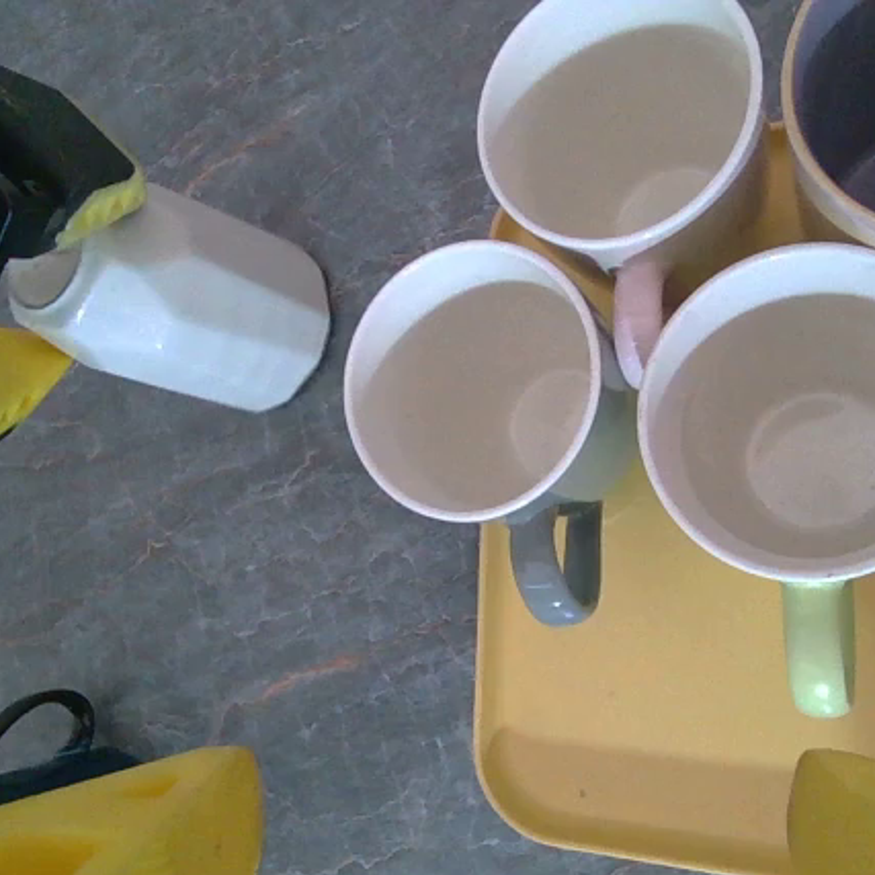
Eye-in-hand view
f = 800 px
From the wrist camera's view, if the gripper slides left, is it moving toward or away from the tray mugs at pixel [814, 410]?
away from
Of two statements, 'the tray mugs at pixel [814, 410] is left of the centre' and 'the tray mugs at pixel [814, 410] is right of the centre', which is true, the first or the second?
the second
